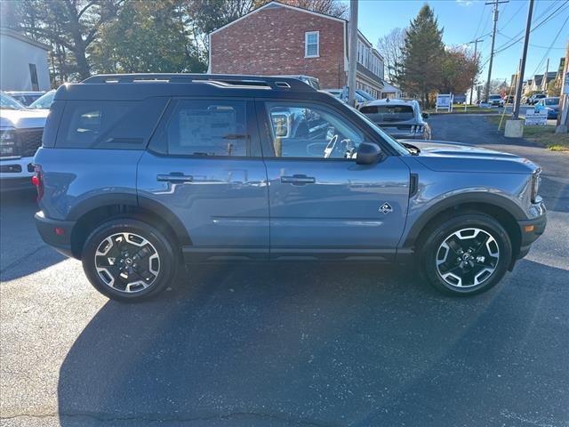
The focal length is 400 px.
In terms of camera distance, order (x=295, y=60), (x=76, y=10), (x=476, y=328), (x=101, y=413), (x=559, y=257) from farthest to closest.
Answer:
(x=76, y=10)
(x=295, y=60)
(x=559, y=257)
(x=476, y=328)
(x=101, y=413)

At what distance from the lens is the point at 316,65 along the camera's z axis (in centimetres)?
2559

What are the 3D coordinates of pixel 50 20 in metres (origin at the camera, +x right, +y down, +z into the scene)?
(-21.93, -18.10, 37.09)

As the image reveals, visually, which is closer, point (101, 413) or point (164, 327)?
point (101, 413)

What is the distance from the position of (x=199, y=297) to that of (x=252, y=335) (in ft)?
2.85

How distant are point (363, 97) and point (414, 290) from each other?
16376 millimetres

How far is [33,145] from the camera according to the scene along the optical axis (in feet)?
22.5

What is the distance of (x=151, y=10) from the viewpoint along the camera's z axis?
3319 centimetres

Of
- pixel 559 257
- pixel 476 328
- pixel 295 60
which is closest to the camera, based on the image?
pixel 476 328

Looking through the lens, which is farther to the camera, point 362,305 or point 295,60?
point 295,60

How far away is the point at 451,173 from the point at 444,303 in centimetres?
119

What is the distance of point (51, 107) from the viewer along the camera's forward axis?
140 inches

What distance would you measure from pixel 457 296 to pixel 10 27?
1791 inches

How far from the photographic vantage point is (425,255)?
11.9ft

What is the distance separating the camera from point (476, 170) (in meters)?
3.44

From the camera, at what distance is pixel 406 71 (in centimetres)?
5297

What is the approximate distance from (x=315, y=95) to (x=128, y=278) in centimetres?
238

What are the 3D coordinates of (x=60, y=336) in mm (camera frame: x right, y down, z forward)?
(-1818, 1001, 3223)

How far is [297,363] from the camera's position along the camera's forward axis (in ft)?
9.29

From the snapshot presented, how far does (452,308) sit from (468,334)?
1.36ft

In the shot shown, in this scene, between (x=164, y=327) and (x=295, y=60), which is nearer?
(x=164, y=327)

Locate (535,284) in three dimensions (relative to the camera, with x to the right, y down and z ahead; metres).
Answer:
(2.51, 0.71, 3.96)

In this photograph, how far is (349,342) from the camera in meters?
3.07
